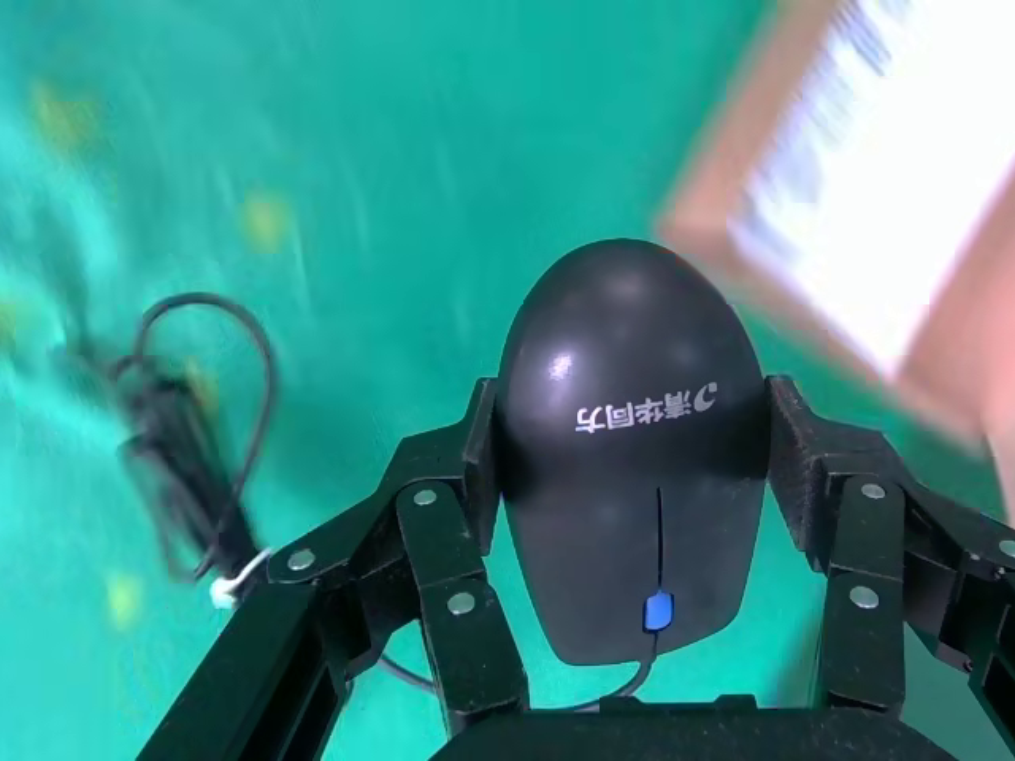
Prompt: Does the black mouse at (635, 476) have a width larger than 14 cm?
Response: No.

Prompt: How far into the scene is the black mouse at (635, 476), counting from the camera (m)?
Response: Around 0.135 m.

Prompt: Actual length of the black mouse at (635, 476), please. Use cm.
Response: 9.2 cm end to end.

